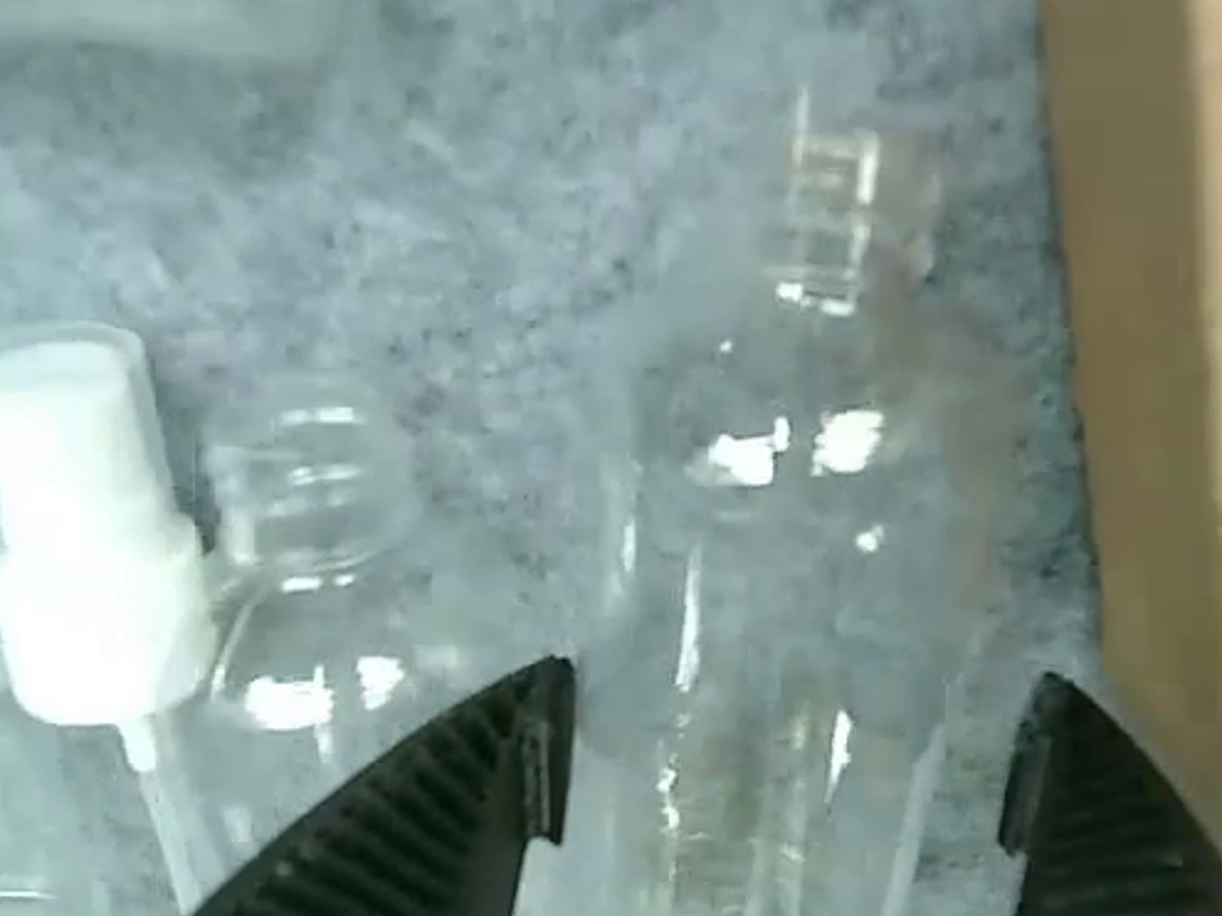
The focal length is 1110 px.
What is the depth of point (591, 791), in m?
0.159
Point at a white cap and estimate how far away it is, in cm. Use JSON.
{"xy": [95, 574], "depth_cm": 12.1}
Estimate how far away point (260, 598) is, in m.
0.140
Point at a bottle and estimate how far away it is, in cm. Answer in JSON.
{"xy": [773, 670], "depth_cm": 14.8}
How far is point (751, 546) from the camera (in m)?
0.137
